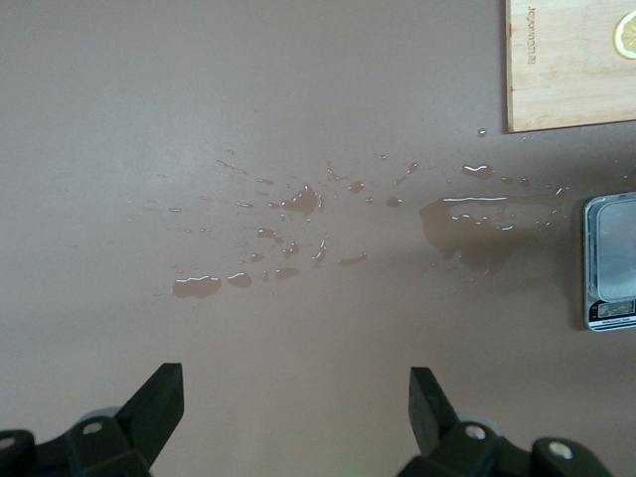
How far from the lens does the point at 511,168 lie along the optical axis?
54.4 centimetres

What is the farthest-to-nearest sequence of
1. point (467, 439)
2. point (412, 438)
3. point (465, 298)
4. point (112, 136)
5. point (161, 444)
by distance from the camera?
point (412, 438), point (465, 298), point (112, 136), point (161, 444), point (467, 439)

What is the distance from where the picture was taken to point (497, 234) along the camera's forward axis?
22.09 inches

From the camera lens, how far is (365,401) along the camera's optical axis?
606mm

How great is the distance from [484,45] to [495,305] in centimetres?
37.0

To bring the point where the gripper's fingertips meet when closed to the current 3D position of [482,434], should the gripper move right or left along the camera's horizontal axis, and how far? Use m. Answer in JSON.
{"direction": "right", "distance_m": 0.053}

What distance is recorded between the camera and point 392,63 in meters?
0.513

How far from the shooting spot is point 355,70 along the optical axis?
1.685 feet

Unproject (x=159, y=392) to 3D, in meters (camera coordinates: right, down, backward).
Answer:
(-0.055, 0.051, -0.130)

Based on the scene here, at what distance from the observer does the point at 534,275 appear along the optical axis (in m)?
0.574

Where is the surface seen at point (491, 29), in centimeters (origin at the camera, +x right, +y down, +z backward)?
(22.7, -28.4, -50.8)

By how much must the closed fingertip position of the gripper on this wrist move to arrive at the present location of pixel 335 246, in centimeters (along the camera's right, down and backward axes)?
(3.1, -5.6, -39.4)

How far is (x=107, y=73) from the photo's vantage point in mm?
506

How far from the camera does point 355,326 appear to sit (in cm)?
58.3

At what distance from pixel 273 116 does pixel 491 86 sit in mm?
300

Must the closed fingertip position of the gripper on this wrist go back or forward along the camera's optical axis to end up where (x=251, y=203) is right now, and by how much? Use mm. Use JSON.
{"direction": "forward", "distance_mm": 379}

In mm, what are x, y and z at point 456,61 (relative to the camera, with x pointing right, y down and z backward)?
(182, -245, -515)

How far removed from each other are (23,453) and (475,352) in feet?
1.973

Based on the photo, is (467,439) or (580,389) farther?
(580,389)

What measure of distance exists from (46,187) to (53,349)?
24.3 cm

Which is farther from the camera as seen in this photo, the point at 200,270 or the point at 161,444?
the point at 200,270

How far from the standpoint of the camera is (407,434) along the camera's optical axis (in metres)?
0.619

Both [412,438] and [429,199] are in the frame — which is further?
[412,438]

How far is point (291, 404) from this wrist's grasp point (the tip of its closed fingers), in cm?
48.1

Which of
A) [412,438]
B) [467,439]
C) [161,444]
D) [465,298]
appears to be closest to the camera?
[467,439]

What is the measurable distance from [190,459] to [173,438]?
45 mm

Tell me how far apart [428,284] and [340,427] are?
27.0 cm
